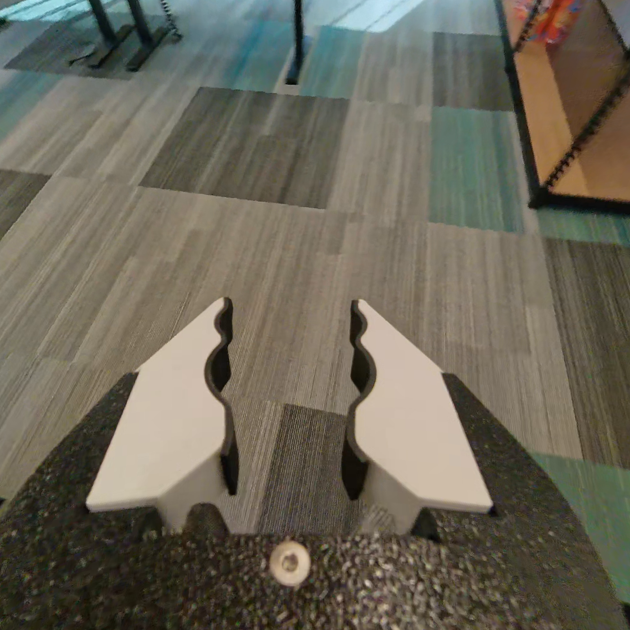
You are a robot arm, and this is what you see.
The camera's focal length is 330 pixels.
### Give me the range from the camera to pixel (467, 50). Use m. Roughly is fine. Use a full sentence.
Pixel (467, 50) lies at roughly 2.3 m from the camera.

### Tell me if pixel (373, 66) is beyond 0.91 m from the camera. Reply YES or NO.
YES

### Distance of pixel (567, 357) from the lens? Use m. Roughly is fine. Use a full sentence.
Relative to the camera, pixel (567, 357) sits at a depth of 1.2 m.

